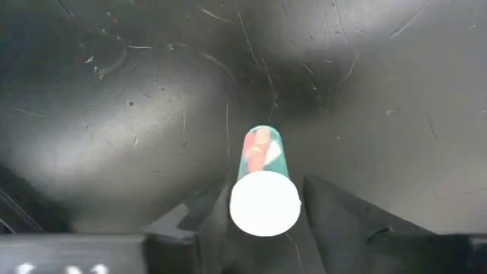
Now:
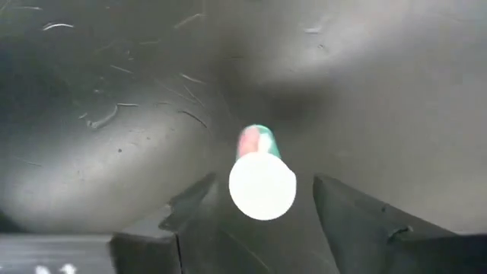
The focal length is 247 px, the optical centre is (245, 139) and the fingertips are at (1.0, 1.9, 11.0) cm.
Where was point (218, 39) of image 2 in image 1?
out of view
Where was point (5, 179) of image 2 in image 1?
[13, 133]
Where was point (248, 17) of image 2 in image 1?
out of view
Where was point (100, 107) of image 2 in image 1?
[108, 49]
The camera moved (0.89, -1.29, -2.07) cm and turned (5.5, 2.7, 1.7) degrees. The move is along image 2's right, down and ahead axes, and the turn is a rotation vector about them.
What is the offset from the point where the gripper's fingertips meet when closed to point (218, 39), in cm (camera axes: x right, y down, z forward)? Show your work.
Same point in image 1: out of view, so can't triangulate
Depth ≈ 14.2 cm
Right of the camera = (x - centre x) · depth / focal length = (218 - 245) · 14.2 / 247 = -1.6 cm
Down from the camera = (y - centre y) · depth / focal length = (39 - 139) · 14.2 / 247 = -5.7 cm
Offset = (right, down, depth) - fingertips = (-1.6, -5.7, 14.2) - (1.0, 1.9, 11.0) = (-2.6, -7.6, 3.2) cm
Would closing now pinch that exact spot? no
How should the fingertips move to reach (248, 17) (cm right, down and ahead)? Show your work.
Same point in image 1: out of view, so can't triangulate
Depth ≈ 13.8 cm
Right of the camera = (x - centre x) · depth / focal length = (248 - 245) · 13.8 / 247 = 0.2 cm
Down from the camera = (y - centre y) · depth / focal length = (17 - 139) · 13.8 / 247 = -6.8 cm
Offset = (right, down, depth) - fingertips = (0.2, -6.8, 13.8) - (1.0, 1.9, 11.0) = (-0.8, -8.7, 2.8) cm
Would closing now pinch that exact spot? no
